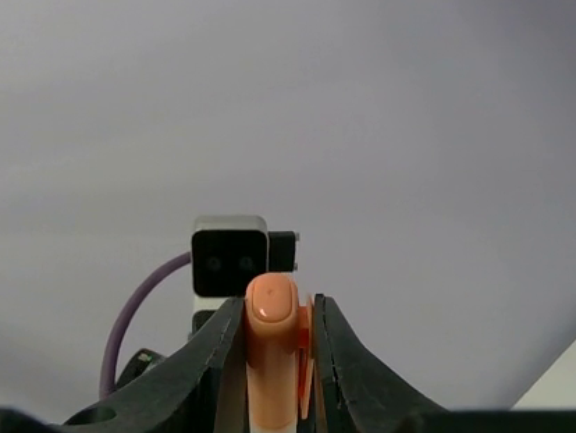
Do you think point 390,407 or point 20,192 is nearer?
point 390,407

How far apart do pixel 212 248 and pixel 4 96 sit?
1.626ft

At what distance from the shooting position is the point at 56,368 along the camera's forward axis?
685mm

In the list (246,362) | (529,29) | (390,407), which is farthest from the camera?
(529,29)

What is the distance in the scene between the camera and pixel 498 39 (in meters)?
0.666

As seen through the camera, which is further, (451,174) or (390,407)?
(451,174)

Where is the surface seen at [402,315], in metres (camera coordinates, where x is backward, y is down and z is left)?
(-0.681, 0.124, -0.144)

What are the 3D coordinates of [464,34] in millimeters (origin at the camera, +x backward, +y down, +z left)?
(-666, -220, -213)

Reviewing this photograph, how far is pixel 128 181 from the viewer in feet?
2.212

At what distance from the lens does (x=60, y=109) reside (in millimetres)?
671

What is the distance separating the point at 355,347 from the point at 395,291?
23.25 inches

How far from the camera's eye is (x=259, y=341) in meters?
0.133

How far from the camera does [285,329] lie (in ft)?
0.431

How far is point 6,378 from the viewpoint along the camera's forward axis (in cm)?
68.5

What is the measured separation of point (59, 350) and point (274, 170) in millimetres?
350

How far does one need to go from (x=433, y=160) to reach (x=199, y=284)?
1.447 feet

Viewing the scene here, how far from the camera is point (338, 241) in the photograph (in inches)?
26.69

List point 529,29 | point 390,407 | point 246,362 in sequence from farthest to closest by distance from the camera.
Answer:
point 529,29, point 246,362, point 390,407

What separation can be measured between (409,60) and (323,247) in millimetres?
249

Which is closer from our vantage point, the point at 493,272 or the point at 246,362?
the point at 246,362

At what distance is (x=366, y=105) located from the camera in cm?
67.1

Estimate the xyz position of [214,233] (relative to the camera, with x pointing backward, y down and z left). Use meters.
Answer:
(-0.304, 0.009, 0.040)

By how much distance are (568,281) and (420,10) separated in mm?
382
